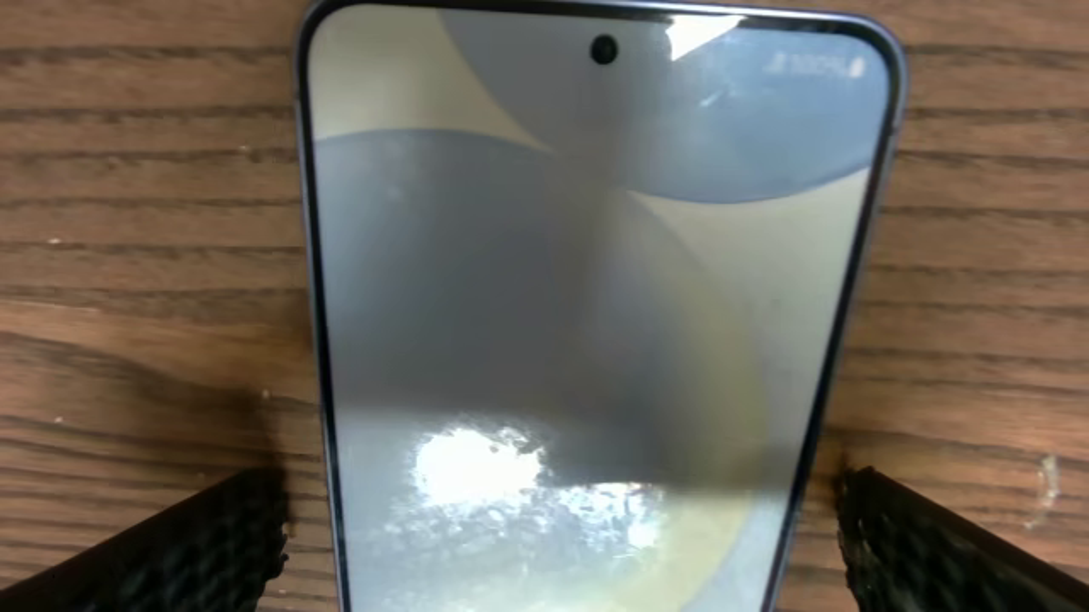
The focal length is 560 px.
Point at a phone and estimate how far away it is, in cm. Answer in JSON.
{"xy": [596, 167], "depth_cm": 7.4}
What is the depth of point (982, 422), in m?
0.10
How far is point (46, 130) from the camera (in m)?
0.08
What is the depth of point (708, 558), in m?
0.10
